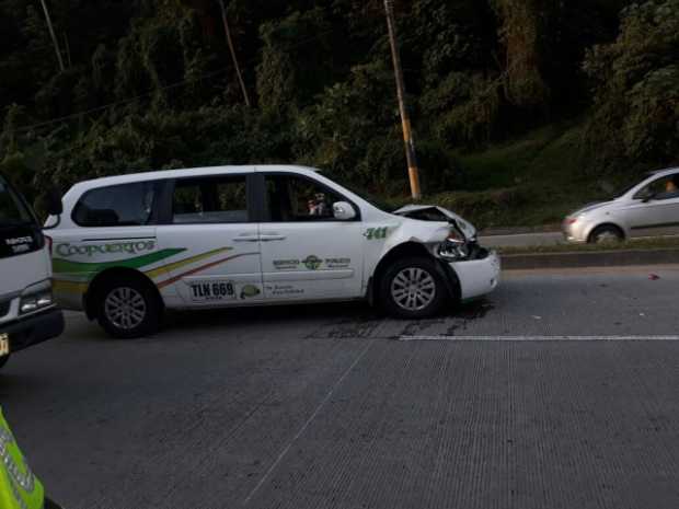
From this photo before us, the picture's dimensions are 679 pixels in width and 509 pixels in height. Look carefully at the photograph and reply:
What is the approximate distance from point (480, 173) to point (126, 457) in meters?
23.8

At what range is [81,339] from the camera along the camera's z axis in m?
8.57

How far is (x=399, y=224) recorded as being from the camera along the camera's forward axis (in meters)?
7.96

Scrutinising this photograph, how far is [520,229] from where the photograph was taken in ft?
74.4

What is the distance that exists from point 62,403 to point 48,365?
152 cm

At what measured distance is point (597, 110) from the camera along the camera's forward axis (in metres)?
24.9

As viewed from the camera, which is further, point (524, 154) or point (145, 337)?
point (524, 154)

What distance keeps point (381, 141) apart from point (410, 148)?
4.99 meters

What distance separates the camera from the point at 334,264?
7992 millimetres

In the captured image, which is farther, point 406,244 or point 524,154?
point 524,154

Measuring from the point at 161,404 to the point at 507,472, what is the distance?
109 inches

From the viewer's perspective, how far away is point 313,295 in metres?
8.07

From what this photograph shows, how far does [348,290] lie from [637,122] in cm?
1766

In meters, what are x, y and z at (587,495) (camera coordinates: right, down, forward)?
(1.25, 1.21, 3.88)

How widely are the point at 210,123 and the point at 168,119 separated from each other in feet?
6.16

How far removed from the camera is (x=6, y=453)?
89.3 inches

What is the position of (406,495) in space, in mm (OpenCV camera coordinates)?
(349, 1247, 3996)

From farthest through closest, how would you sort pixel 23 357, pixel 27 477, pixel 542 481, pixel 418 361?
1. pixel 23 357
2. pixel 418 361
3. pixel 542 481
4. pixel 27 477

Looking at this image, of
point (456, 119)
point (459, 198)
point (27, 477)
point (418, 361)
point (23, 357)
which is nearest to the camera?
point (27, 477)

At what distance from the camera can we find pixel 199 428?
522 cm

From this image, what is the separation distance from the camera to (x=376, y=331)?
25.2ft

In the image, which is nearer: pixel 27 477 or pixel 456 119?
pixel 27 477

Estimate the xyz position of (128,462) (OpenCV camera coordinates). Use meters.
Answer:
(-1.29, 1.27, 4.71)
